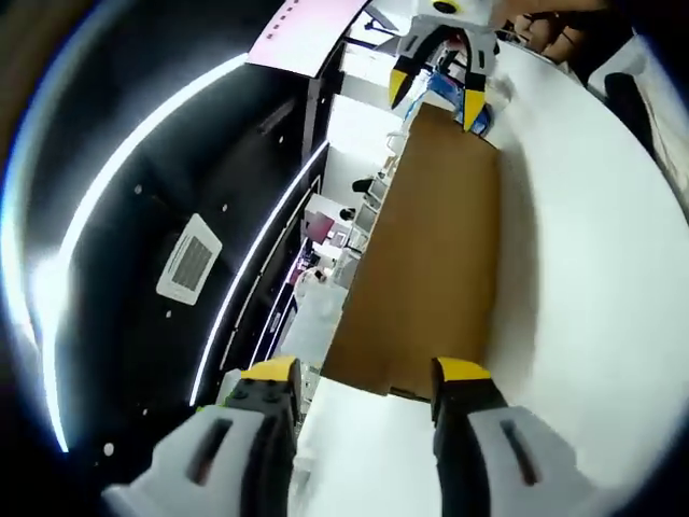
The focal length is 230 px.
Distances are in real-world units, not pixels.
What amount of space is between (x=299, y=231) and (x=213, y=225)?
306.9cm

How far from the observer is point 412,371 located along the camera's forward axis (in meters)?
0.129

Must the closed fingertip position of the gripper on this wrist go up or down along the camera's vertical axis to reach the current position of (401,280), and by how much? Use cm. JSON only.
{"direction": "up", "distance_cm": 3.8}

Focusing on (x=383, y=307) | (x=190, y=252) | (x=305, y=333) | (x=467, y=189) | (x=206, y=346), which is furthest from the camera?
(x=206, y=346)

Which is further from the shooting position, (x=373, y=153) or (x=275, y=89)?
(x=373, y=153)

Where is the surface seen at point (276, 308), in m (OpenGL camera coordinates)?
(-2.225, -1.218, -5.528)

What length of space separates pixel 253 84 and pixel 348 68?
2.693 meters

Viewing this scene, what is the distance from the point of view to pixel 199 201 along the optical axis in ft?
6.919

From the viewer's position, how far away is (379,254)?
144mm

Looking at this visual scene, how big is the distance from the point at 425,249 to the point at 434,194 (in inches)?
2.01

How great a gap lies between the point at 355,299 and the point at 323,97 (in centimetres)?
523.6

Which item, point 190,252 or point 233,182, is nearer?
point 190,252

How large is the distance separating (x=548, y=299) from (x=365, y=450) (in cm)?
29.1

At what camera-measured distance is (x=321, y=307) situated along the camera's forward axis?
1.217 meters

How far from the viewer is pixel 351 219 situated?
3.248 meters

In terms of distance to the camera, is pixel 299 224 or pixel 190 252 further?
pixel 299 224

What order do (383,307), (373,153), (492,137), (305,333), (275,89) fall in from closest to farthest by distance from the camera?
1. (383,307)
2. (492,137)
3. (305,333)
4. (275,89)
5. (373,153)

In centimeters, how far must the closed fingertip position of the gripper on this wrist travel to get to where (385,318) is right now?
2.6

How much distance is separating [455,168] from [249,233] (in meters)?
4.079

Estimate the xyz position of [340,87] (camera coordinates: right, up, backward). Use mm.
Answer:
(-467, 3914, -3977)

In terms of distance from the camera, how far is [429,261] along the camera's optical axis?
15.3 centimetres

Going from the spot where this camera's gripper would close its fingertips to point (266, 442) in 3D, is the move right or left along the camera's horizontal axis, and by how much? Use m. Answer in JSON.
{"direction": "left", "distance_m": 0.026}

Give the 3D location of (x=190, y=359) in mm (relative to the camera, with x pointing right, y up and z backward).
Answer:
(-2803, -1590, -2649)

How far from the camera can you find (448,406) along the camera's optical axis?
67mm

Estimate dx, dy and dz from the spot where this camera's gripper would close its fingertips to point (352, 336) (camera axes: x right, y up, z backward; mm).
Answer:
(-3, 7, -2)

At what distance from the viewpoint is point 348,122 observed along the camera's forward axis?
4658mm

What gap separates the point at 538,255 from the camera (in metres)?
0.130
